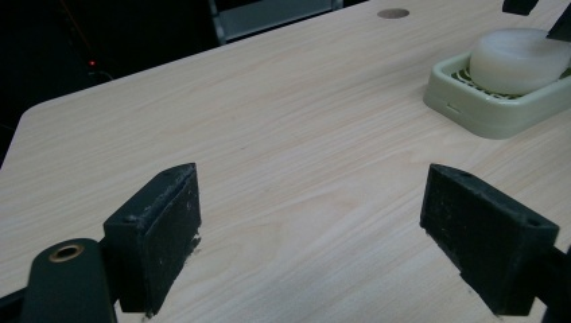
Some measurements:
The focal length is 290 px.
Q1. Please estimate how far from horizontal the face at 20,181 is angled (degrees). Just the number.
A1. 0

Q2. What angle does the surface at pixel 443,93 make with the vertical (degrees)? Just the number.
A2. 5

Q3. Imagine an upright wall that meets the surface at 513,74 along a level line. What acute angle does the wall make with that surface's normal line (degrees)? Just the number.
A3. 75

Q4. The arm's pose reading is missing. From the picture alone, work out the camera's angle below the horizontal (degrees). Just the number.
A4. 44

